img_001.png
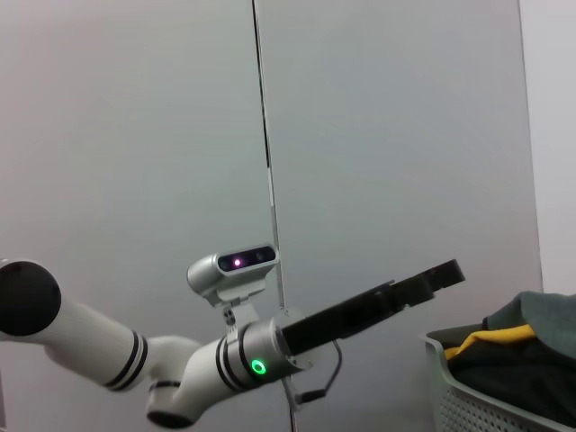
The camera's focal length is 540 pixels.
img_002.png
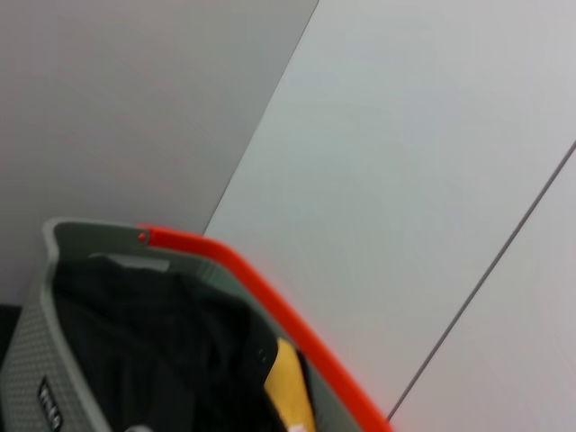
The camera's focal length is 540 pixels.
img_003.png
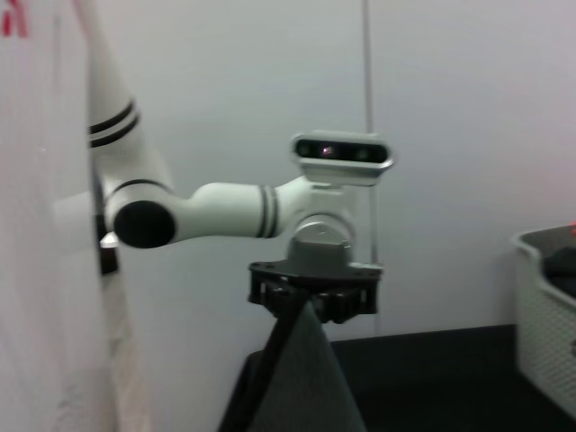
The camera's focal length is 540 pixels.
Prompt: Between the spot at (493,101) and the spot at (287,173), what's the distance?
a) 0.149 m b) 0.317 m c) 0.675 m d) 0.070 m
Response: b)

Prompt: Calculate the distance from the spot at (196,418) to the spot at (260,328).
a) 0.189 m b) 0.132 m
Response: a)

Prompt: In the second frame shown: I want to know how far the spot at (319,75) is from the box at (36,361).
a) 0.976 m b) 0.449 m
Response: b)

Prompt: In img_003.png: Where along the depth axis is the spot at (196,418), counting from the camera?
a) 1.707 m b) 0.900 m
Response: b)

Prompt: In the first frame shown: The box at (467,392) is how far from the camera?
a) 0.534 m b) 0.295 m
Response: a)

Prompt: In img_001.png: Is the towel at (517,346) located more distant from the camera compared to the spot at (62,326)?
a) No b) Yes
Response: b)

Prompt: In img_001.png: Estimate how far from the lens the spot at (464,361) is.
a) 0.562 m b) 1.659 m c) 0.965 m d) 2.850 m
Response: a)

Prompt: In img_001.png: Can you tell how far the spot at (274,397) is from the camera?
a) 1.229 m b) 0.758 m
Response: b)

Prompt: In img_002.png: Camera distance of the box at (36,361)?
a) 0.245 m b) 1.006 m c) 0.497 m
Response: c)

